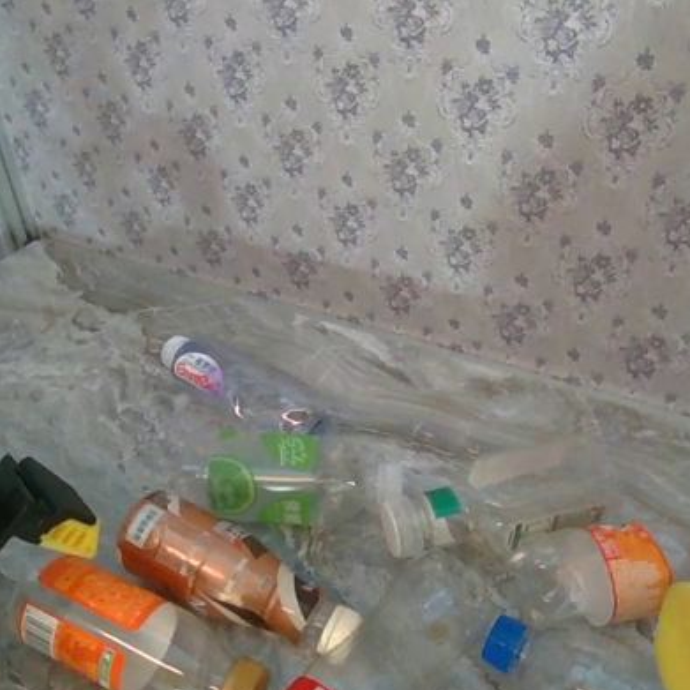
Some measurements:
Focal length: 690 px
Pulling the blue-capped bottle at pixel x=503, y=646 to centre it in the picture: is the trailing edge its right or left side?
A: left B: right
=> B
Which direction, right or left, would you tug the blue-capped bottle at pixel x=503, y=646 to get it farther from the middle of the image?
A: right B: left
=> A
